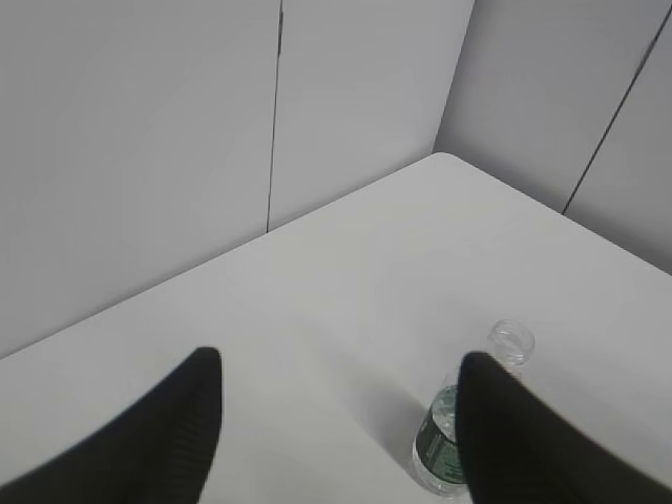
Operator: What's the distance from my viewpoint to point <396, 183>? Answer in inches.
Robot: 31.6 in
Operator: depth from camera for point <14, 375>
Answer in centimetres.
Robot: 47.0 cm
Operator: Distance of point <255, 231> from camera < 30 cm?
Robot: no
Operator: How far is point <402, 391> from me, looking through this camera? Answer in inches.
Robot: 19.8 in
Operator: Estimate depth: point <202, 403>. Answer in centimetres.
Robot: 9.7 cm
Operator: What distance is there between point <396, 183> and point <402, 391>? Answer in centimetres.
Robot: 38.0 cm
